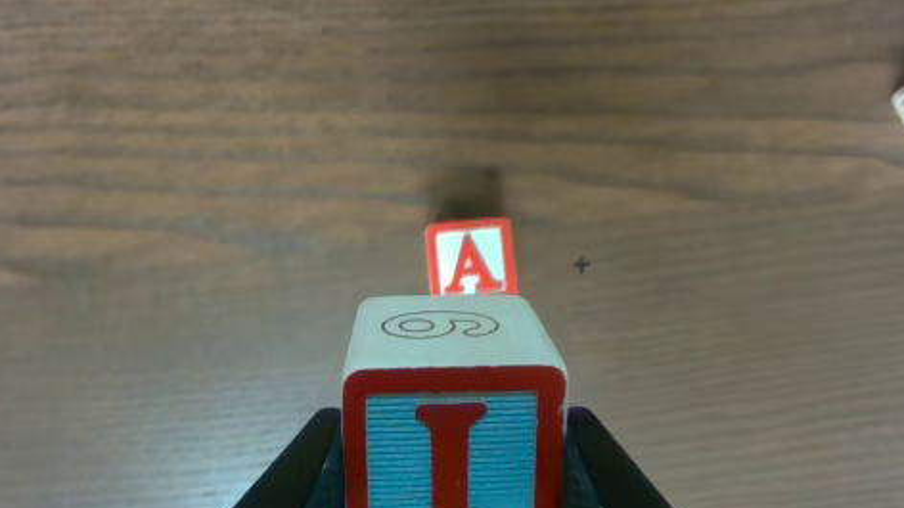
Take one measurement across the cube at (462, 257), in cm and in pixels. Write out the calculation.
True size ≈ 3.0 cm
Edge pixels: (427, 260), (513, 254)
Size in the image = sqrt((513 - 427)^2 + (260 - 254)^2) = 86 px
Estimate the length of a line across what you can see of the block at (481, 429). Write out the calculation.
True size ≈ 2.9 cm
Edge pixels: (343, 429), (564, 429)
Size in the image = 564 - 343 = 221 px
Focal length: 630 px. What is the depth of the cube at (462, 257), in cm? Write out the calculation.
Distance = focal length * true size / size in the image = 630 * 3.0 / 86 = 22.0 cm
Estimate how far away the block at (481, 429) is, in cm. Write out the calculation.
Distance = focal length * true size / size in the image = 630 * 2.9 / 221 = 8.3 cm
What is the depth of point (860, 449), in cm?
24.1
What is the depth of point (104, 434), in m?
0.23
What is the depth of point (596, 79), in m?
0.25
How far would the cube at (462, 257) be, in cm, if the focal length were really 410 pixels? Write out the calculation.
Distance = focal length * true size / size in the image = 410 * 3.0 / 86 = 14.3 cm
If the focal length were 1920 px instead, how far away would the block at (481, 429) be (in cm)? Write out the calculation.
Distance = focal length * true size / size in the image = 1920 * 2.9 / 221 = 25.2 cm
